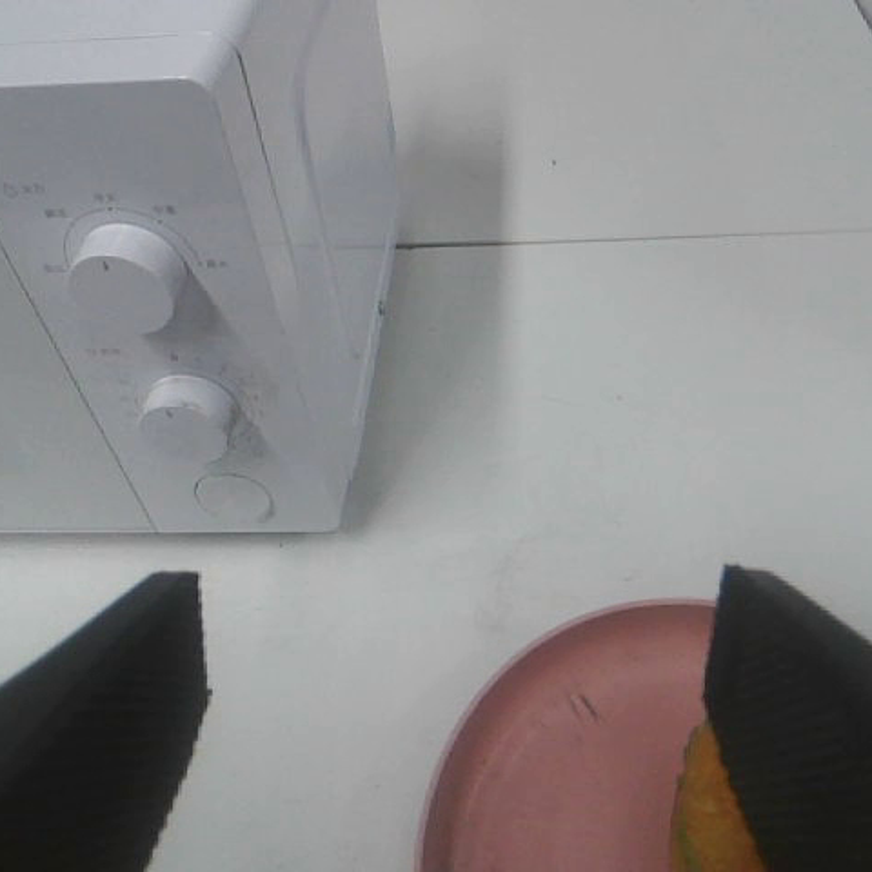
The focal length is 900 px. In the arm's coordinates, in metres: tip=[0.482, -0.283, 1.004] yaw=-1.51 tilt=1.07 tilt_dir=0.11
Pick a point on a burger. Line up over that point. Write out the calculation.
Burger: pixel (703, 816)
Going straight down, the gripper lands: below the image
Offset right in the image ≈ 0.064 m
Offset up in the image ≈ 0.031 m
Image right, in the arm's axes = (cos(yaw), sin(yaw)) = (cos(-1.51), sin(-1.51)) = (0.061, -0.998)
Image up, in the arm's axes = (-sin(yaw), cos(yaw)) = (0.998, 0.061)
Move = offset right * image right + offset up * image up = 0.064 * (0.061, -0.998) + 0.031 * (0.998, 0.061) = (0.035, -0.062) m
Goal = tip + move = (0.482, -0.283) + (0.035, -0.062) = (0.517, -0.345) m
Distance to move = sqrt(0.035^2 + (-0.062)^2) = 0.071 m
Lined up before the move (within 0.02 m)? 0.071 >= 0.02, so no
